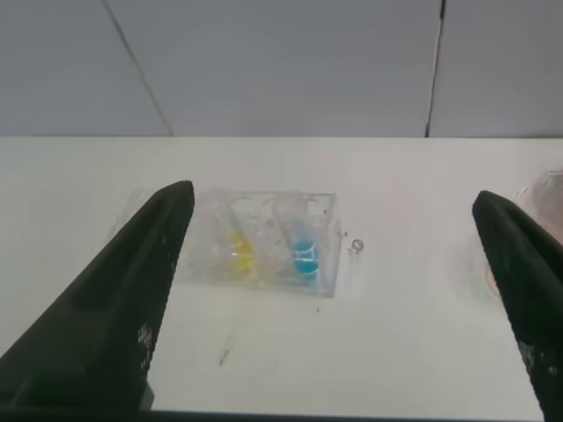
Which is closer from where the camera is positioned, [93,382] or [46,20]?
[93,382]

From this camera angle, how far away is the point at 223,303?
422 millimetres

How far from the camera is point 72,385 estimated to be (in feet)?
0.213

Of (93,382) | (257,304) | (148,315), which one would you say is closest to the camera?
(93,382)

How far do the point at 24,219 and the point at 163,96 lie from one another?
274mm

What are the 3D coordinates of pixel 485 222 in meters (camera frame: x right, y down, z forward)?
(0.061, 0.003, 0.110)

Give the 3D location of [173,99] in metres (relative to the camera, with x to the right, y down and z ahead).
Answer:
(-0.159, -0.165, 0.572)

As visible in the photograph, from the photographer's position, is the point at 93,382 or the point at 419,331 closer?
the point at 93,382

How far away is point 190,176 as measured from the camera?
57.0cm

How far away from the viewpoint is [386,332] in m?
0.365

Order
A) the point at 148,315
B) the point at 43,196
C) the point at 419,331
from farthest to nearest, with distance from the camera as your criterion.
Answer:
the point at 43,196, the point at 419,331, the point at 148,315

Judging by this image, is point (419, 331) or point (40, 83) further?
point (40, 83)

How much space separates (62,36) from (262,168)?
322 mm

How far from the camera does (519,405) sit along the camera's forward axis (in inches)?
11.97

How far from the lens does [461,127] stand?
19.65 inches

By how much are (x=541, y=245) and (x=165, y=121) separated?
59.1 centimetres

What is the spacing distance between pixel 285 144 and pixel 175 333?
0.305m

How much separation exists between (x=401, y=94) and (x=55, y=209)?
0.520 meters

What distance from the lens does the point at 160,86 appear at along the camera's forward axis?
0.558m

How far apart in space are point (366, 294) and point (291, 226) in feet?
0.364

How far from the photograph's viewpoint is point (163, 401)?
1.199ft

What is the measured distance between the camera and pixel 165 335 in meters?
0.410

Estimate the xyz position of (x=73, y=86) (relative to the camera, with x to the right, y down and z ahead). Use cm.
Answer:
(-31.6, -19.0, 59.5)
